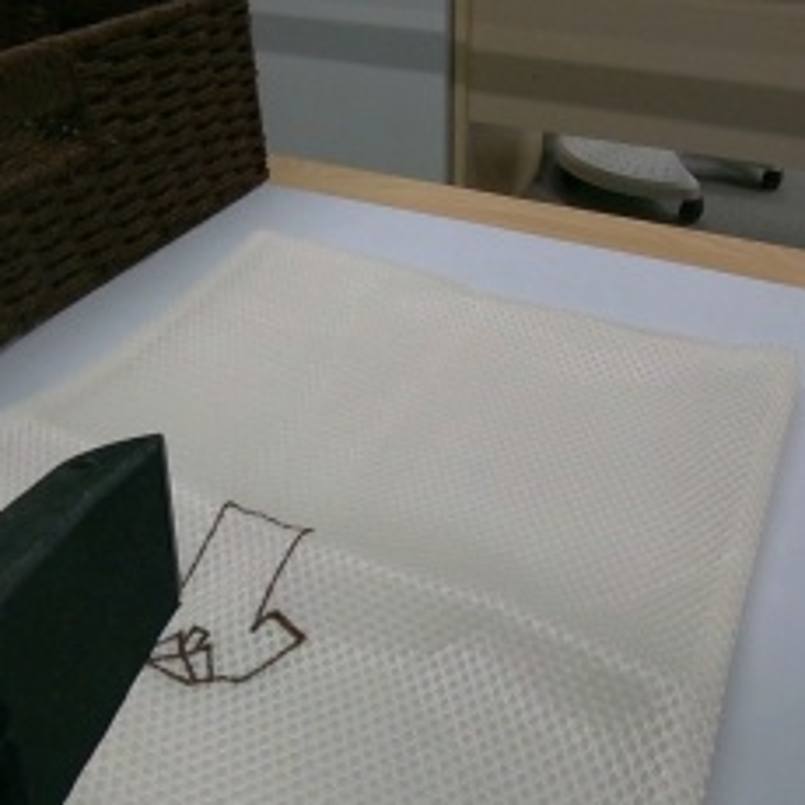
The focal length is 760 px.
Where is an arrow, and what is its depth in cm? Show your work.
Position in the image: (236, 638)
Edge pixels: (214, 680), (279, 521)
Apparent size = √((279 − 214)² + (680 − 521)²) = 172 px
Physical size ≈ 5.5 cm
Distance from the camera = focal length × physical size ÷ apparent size = 760 × 5.5 ÷ 172 = 24.3 cm
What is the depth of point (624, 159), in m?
1.803
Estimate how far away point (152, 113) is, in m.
0.399
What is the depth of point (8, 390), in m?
0.331
